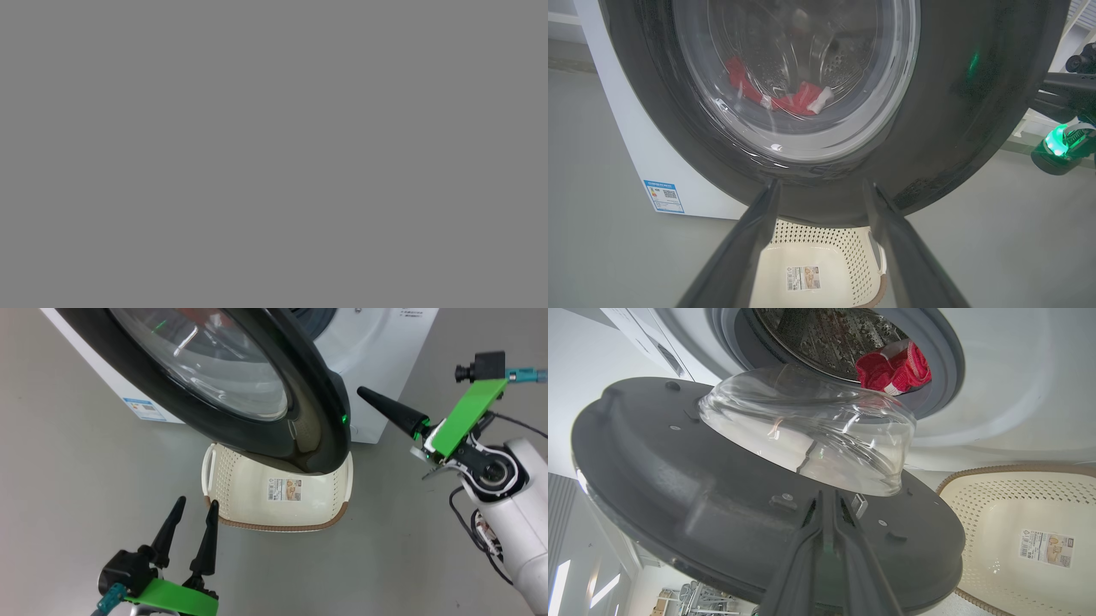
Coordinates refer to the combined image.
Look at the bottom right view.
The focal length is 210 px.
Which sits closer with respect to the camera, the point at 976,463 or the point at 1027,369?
the point at 1027,369

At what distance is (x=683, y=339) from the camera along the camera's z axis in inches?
11.68

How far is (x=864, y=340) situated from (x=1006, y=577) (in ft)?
1.916

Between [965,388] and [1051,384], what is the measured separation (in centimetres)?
7.1

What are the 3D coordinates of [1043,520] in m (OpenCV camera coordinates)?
(0.432, 0.113, 0.386)

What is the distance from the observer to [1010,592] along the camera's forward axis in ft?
1.271

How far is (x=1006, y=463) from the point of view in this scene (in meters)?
0.357

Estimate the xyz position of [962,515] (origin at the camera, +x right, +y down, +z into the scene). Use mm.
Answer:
(301, 113, 435)

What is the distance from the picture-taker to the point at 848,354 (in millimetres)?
459

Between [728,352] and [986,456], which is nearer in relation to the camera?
[728,352]

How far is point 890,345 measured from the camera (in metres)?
0.422

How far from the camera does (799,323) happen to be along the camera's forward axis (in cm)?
39.2

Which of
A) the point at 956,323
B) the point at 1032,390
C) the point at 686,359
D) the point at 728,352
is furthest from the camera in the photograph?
the point at 686,359

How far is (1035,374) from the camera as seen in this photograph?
0.562 feet

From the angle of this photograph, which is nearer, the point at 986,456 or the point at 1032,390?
the point at 1032,390

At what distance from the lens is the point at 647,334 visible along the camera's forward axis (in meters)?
0.314

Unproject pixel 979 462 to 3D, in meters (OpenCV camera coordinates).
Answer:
(0.316, 0.002, 0.409)

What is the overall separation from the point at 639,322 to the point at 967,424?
49.2 centimetres

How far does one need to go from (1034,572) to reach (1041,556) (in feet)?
0.110

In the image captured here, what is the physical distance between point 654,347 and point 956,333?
451 millimetres

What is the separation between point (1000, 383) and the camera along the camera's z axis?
0.661 ft

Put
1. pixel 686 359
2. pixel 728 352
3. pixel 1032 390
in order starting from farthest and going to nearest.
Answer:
1. pixel 686 359
2. pixel 728 352
3. pixel 1032 390

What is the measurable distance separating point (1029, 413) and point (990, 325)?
13.9 centimetres
